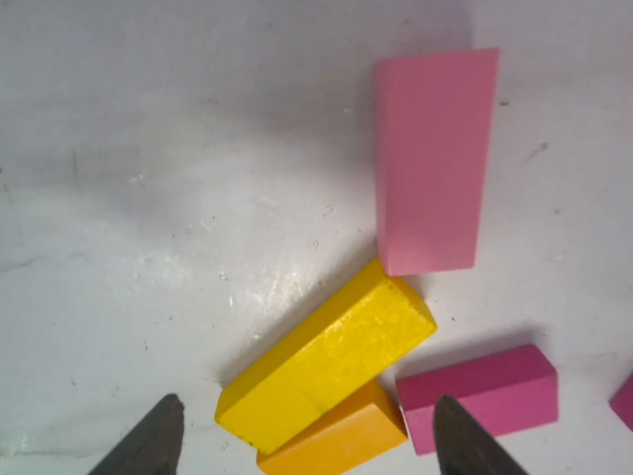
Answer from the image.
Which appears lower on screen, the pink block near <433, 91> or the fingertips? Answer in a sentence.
The fingertips are lower in the image.
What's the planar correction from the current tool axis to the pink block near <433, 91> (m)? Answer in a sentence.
Pointing the fingers straight at the pink block near <433, 91> calls for a shift of 0.031 m to the right and 0.078 m up.
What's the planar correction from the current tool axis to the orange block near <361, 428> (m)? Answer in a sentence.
Pointing the fingers straight at the orange block near <361, 428> calls for a shift of 0.019 m to the right and 0.040 m down.
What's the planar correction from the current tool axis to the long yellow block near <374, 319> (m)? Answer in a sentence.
Pointing the fingers straight at the long yellow block near <374, 319> calls for a shift of 0.021 m to the right and 0.010 m up.
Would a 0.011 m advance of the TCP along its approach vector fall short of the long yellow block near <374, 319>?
Yes.
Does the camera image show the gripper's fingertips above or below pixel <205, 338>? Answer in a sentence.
The gripper's fingertips appear below pixel <205, 338> in the camera image.
